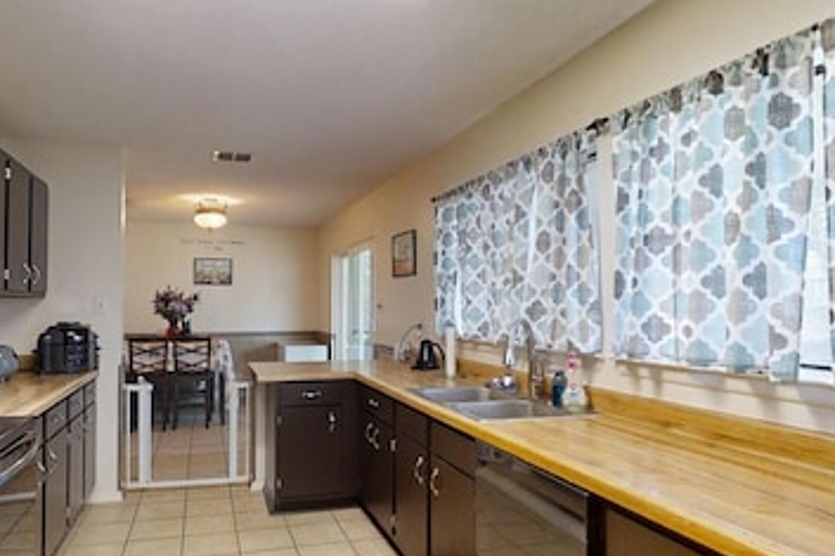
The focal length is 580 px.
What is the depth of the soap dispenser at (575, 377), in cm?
227.1
